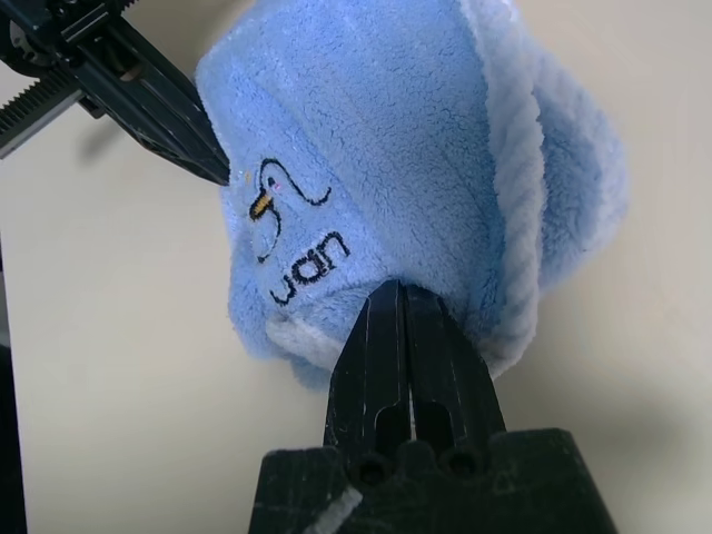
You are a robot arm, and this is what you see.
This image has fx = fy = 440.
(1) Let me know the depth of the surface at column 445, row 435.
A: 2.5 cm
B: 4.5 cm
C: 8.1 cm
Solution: C
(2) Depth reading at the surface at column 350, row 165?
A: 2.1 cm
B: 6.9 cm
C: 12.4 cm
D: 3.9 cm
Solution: C
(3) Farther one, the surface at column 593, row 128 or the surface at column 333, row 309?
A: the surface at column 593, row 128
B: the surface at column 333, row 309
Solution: B
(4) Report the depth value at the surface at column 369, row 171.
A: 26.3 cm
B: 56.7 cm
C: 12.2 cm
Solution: C
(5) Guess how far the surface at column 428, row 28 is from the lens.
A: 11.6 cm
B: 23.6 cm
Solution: A
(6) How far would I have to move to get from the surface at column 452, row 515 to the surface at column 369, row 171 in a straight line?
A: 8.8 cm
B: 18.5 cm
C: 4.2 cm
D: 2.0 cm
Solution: A
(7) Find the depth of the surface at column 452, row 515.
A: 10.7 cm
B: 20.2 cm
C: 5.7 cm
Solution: C
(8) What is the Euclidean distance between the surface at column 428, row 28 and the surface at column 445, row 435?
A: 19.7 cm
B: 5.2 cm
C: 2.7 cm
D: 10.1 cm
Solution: D
